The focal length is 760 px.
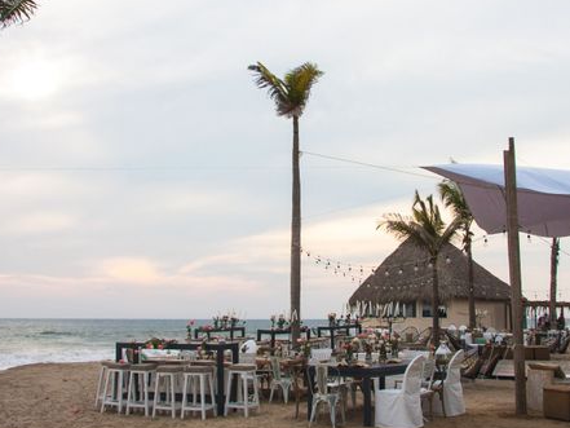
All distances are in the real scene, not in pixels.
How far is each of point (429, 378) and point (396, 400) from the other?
1223 millimetres

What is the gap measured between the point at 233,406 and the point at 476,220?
6.37m

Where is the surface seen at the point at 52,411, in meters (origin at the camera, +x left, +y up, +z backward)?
(3.07, -2.61, -10.15)

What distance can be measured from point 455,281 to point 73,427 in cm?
2130

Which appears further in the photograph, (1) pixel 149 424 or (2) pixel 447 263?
(2) pixel 447 263

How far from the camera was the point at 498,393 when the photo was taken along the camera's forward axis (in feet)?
37.9

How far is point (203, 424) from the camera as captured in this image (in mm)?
8988

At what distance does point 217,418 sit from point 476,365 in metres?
5.11

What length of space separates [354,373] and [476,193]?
5566 mm

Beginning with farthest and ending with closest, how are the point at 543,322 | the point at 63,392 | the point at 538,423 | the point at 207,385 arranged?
1. the point at 543,322
2. the point at 63,392
3. the point at 207,385
4. the point at 538,423

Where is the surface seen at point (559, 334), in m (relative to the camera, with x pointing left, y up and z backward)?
(-7.43, -3.26, -20.69)

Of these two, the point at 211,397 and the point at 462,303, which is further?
the point at 462,303

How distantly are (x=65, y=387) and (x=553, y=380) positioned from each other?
8.16 m

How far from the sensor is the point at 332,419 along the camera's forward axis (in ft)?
27.7

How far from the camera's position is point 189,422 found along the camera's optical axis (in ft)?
30.2

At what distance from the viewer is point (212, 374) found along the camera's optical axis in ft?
32.4

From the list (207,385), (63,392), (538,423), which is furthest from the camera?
(63,392)

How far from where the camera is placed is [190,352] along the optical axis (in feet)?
39.8

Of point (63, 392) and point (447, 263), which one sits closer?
point (63, 392)

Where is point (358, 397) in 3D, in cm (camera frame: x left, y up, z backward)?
(-111, -276, -1151)

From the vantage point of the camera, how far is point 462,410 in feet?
30.3

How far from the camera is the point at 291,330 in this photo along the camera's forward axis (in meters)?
15.2

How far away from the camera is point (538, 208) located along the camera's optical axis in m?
12.6
